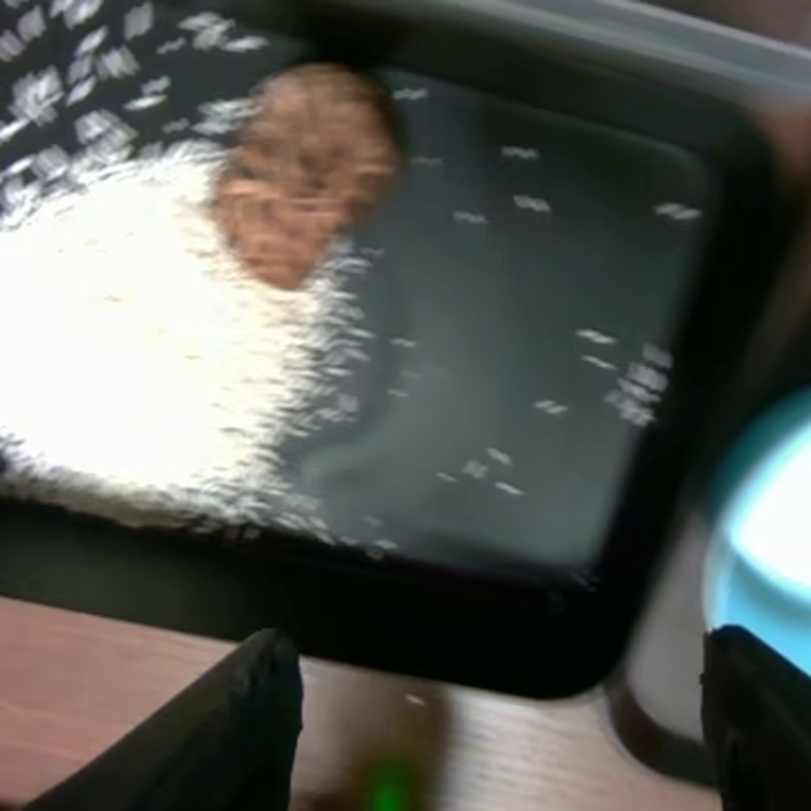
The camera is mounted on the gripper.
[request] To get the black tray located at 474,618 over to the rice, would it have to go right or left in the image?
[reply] left
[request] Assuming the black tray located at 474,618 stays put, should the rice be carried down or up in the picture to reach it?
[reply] down
